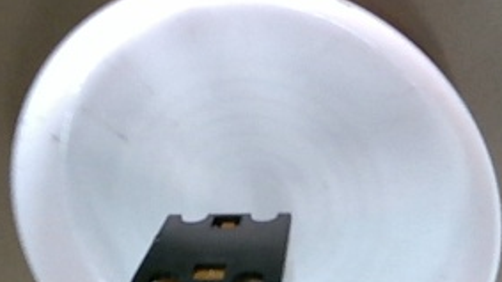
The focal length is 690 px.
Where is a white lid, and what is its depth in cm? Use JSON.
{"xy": [211, 93], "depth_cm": 25.7}
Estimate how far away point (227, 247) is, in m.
0.142
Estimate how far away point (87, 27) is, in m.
0.246
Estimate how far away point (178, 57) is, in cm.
25.4
